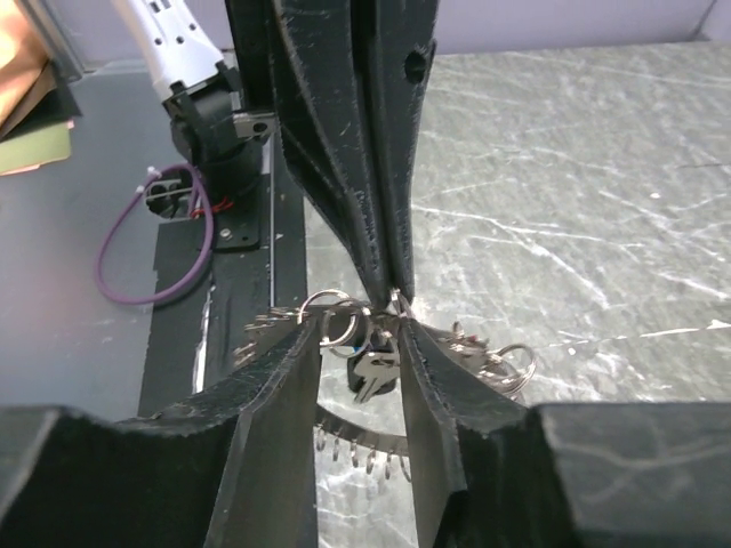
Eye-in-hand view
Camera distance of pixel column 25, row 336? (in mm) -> 439 millimeters
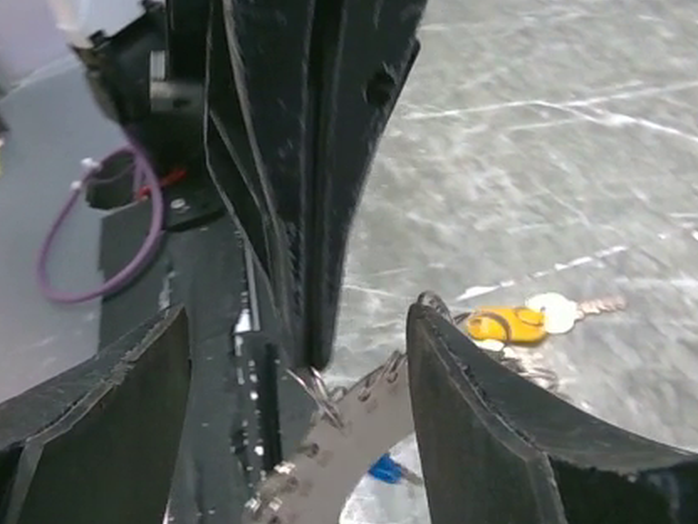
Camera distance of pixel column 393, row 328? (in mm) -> 432 millimeters
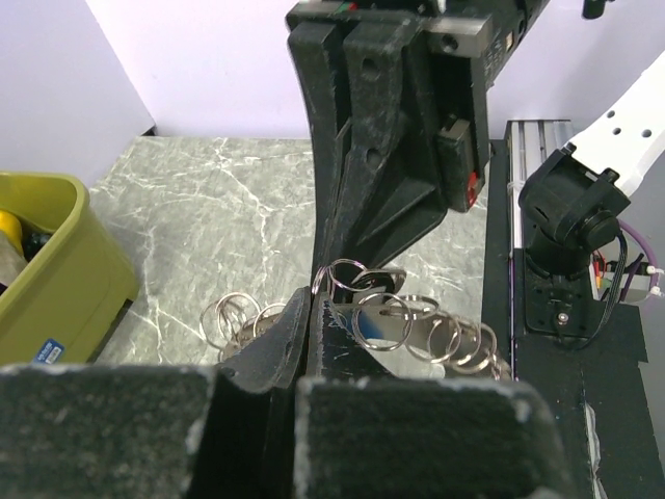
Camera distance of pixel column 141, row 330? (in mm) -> 533 millimeters
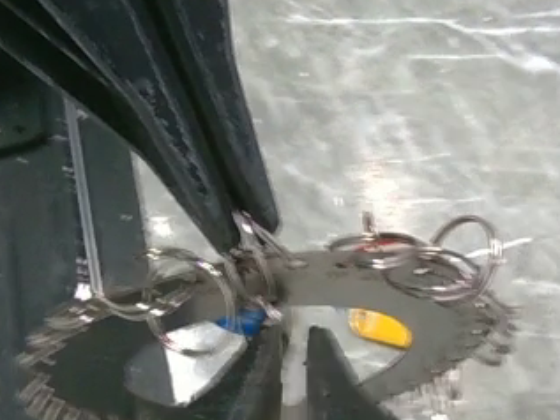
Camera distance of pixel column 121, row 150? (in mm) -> 450 millimeters
